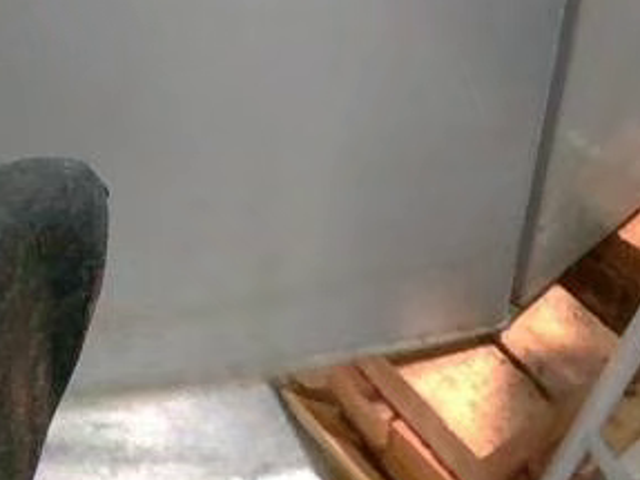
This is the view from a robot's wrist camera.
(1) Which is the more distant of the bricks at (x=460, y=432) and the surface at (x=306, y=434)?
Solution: surface at (x=306, y=434)
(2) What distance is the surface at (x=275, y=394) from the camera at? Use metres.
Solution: 1.083
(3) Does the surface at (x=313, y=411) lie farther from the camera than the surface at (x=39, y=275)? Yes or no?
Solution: Yes.
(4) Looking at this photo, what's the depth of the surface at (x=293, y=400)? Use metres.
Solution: 1.018
